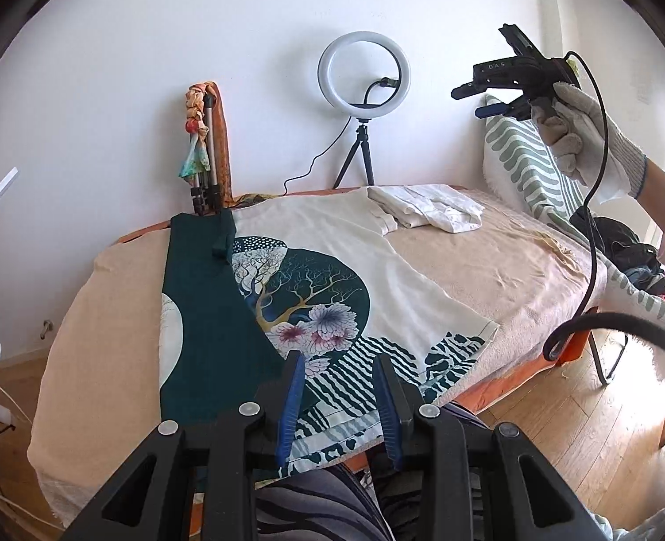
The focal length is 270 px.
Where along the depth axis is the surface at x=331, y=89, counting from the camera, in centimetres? The distance between the lens and the surface at x=331, y=89 is 55.3cm.
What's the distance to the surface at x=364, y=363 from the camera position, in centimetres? Measured from the camera, the surface at x=364, y=363 is 24.5cm away.
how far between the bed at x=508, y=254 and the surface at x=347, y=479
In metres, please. The distance separating the bed at x=508, y=254 and the surface at x=347, y=479 is roughly 0.460m.
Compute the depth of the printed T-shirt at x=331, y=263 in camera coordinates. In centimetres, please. Measured from the camera, the printed T-shirt at x=331, y=263 is 39.6cm away.
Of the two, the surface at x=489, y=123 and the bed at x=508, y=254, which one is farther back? Of the surface at x=489, y=123 and the bed at x=508, y=254, the one farther from the camera is the surface at x=489, y=123.
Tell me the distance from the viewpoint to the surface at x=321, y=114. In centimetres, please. The surface at x=321, y=114 lies at roughly 64.4cm from the camera.
